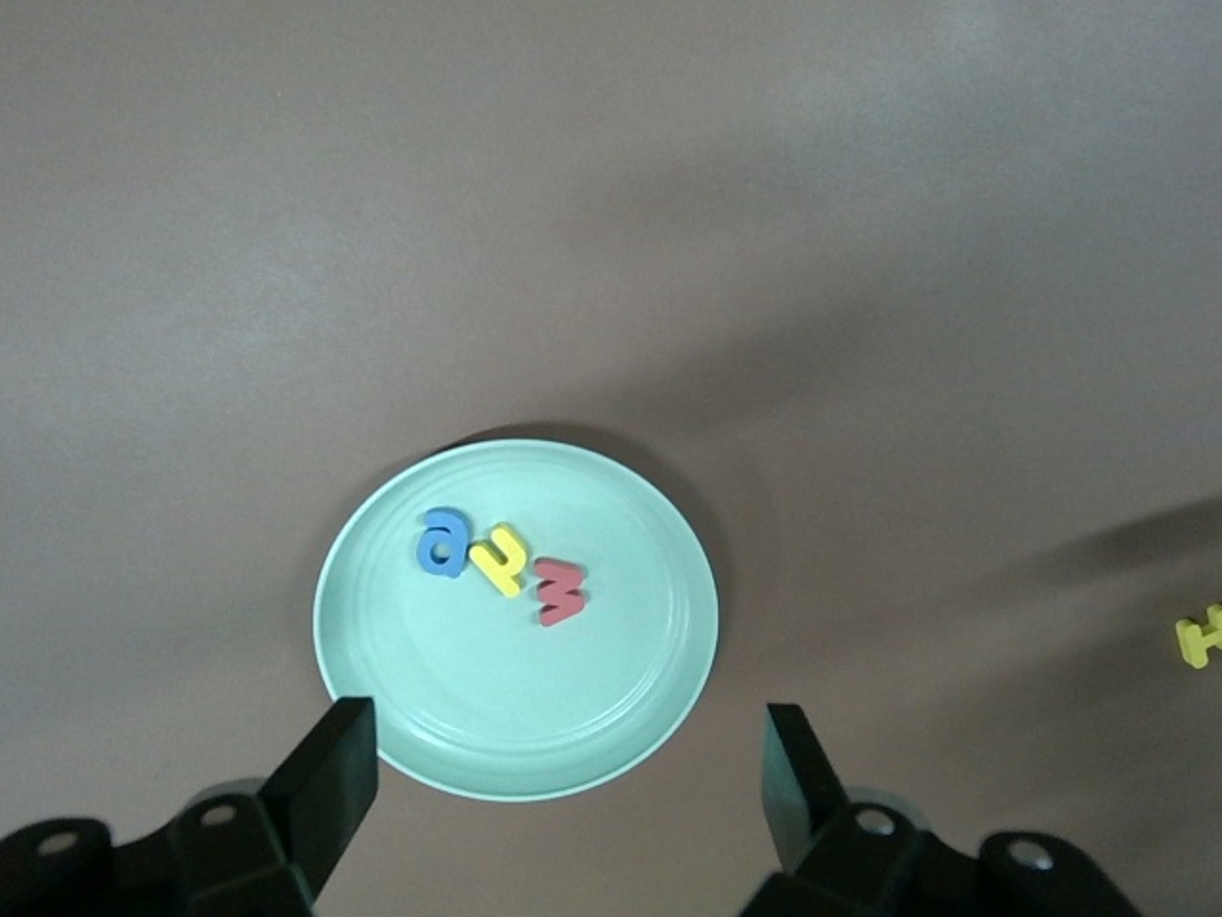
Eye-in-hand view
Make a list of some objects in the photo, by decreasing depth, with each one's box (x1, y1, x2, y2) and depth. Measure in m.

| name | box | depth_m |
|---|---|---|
| turquoise plate | [315, 439, 718, 800] | 0.398 |
| red letter | [535, 558, 586, 627] | 0.380 |
| blue letter | [416, 508, 470, 579] | 0.372 |
| yellow letter | [470, 523, 527, 598] | 0.370 |

